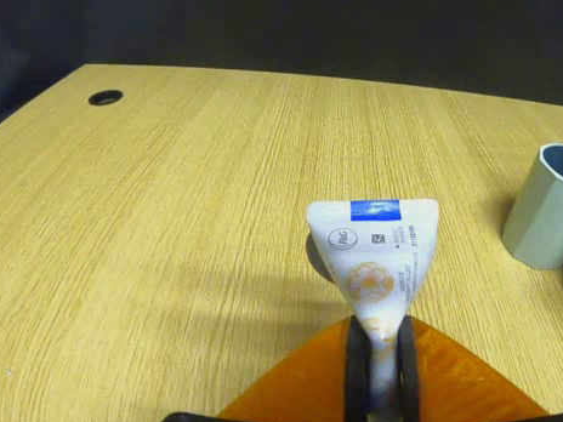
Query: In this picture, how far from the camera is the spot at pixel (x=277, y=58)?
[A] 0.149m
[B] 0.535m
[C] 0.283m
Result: B
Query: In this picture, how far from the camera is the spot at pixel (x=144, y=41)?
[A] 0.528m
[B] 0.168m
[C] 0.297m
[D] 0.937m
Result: A
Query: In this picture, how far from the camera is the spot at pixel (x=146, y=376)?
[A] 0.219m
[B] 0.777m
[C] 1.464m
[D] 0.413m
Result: A
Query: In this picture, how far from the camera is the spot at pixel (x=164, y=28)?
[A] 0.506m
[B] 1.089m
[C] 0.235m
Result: A
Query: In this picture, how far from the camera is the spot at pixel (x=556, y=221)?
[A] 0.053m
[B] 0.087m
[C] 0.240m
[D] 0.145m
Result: C
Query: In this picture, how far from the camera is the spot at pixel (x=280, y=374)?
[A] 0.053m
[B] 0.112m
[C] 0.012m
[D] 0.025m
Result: B
